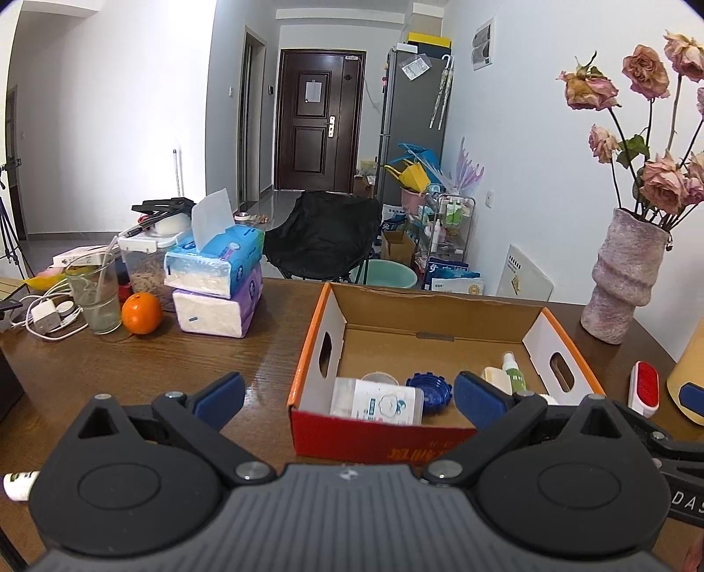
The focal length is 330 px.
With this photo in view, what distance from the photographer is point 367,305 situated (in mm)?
453

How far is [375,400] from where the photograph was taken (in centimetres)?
28.0

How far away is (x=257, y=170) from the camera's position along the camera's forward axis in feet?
12.053

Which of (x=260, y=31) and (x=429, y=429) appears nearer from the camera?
(x=429, y=429)

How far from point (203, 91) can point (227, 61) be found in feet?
1.745

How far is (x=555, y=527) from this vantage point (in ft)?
0.121

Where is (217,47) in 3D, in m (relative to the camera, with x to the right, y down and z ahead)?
(-1.085, -2.005, 1.958)

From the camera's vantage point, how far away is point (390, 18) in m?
3.125

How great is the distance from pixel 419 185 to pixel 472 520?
256.0 centimetres

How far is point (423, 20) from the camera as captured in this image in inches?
99.08

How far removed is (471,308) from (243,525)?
1.458 feet

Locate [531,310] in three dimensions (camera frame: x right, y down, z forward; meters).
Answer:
(0.268, 0.025, 0.437)

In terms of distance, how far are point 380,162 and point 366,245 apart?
63.52 inches

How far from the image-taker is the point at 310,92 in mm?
3874

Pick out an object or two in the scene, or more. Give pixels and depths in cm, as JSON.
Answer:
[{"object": "box", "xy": [313, 348], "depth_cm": 32.7}, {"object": "table", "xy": [132, 365], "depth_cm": 35.2}]

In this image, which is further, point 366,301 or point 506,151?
point 506,151

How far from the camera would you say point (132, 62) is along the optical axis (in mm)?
1796

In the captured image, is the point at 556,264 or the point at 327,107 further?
the point at 327,107
